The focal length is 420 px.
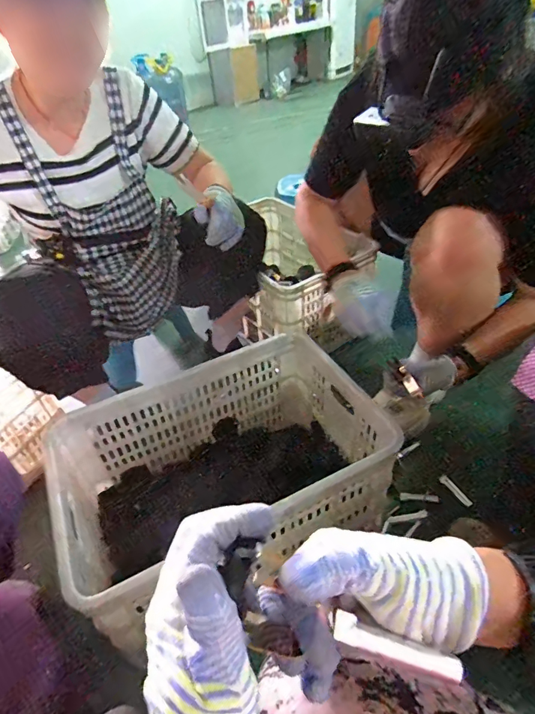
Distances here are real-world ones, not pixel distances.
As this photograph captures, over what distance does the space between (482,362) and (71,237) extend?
36.31 inches

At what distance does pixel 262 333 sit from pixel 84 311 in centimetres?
49.2

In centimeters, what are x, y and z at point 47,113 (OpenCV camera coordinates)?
(-43.9, -48.5, 84.7)

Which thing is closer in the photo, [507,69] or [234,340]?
[507,69]

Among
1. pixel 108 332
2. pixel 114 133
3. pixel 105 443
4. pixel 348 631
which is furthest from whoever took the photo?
pixel 108 332

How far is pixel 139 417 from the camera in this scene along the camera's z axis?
834 mm

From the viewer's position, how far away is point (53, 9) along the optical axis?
748mm

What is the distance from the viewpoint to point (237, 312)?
3.951 ft

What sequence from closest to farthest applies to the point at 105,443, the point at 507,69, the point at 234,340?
the point at 507,69, the point at 105,443, the point at 234,340

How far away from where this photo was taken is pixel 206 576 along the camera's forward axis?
188 millimetres

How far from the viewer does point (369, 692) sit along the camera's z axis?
0.27m

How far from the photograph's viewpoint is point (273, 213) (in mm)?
1551

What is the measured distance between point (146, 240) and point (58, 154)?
0.807 feet

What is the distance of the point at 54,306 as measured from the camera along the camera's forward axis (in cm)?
92.6

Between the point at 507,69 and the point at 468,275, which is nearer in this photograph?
the point at 507,69

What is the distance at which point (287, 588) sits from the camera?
0.710ft

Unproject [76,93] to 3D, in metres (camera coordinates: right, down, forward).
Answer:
(-0.377, -0.519, 0.838)

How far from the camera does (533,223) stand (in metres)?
0.78

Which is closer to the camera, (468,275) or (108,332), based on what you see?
(468,275)

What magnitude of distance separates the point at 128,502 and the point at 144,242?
59.7 cm

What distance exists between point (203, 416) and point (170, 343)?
0.55 m

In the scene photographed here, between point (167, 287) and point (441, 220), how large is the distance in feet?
2.11

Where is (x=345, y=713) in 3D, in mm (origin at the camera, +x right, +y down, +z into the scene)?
(49, 224, 266)
